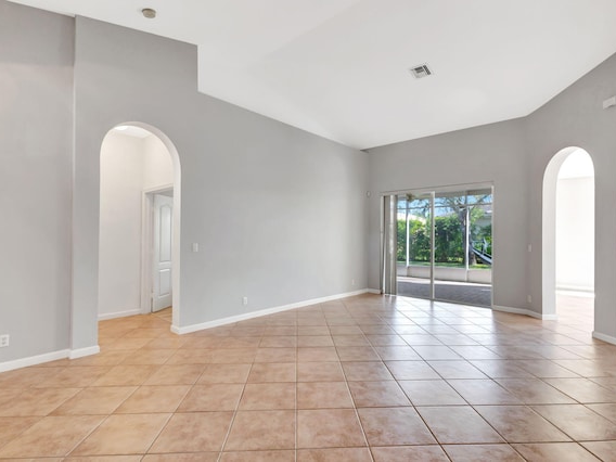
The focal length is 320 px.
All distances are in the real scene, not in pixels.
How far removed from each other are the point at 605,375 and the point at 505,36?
12.0 feet

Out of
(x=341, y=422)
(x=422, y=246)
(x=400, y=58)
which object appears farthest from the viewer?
(x=422, y=246)

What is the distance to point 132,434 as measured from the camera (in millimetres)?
2103

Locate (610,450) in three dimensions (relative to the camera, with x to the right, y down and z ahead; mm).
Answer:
(1823, 1325, 1871)

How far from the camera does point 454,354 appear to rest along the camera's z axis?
3509 millimetres

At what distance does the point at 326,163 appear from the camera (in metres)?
6.52

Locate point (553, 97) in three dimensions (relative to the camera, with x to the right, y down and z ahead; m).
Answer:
(3.68, -2.00, 4.66)

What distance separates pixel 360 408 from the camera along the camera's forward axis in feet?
7.85

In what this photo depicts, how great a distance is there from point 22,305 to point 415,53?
16.8 feet

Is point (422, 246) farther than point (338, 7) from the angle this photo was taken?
Yes

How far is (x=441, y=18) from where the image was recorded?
3.35m

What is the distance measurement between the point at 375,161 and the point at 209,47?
4.43 meters

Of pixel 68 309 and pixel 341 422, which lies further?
pixel 68 309

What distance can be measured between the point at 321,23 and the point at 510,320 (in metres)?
4.94

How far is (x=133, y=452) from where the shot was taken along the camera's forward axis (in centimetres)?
192

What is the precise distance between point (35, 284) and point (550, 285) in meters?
6.78

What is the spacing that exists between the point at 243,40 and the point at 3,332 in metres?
3.88

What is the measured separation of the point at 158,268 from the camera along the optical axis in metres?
5.73

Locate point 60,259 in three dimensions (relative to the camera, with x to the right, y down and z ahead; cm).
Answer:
(-259, 30, 341)

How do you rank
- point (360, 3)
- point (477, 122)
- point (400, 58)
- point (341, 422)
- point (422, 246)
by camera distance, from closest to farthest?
point (341, 422) → point (360, 3) → point (400, 58) → point (477, 122) → point (422, 246)

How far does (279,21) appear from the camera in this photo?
3.39 metres

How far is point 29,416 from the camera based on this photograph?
7.61 ft
